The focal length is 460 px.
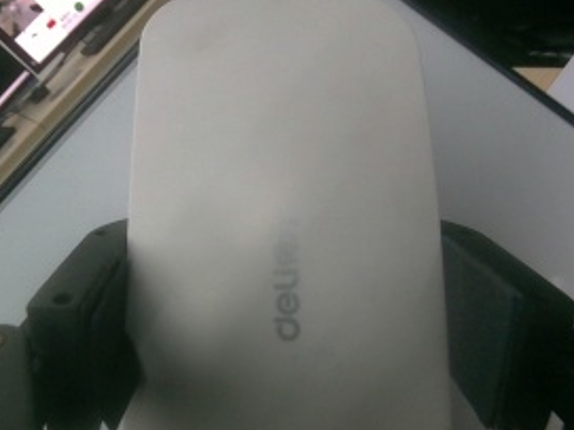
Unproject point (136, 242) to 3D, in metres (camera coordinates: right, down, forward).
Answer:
(-0.028, 0.005, 0.082)

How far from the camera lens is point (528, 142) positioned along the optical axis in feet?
0.41

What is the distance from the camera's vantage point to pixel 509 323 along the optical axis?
0.234ft

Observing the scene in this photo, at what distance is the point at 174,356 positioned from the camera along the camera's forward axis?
3.09 inches

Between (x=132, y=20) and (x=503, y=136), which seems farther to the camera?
(x=132, y=20)

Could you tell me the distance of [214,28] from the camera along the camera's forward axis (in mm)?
92

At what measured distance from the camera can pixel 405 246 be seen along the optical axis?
86mm

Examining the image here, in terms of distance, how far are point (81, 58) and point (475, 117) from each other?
4.680ft

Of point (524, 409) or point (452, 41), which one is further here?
point (452, 41)

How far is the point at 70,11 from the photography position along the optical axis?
133.3 centimetres

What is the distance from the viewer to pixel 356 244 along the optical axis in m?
0.09

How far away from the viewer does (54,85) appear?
4.304ft

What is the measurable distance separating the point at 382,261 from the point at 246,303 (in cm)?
2.5

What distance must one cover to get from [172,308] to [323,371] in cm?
2.8

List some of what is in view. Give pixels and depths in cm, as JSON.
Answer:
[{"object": "white eraser", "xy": [284, 231], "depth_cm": 8.4}]

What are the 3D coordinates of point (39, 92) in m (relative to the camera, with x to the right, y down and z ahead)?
(-0.780, -0.388, 1.371)

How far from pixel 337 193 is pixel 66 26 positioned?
154.3cm

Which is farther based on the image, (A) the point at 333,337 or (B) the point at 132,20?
(B) the point at 132,20
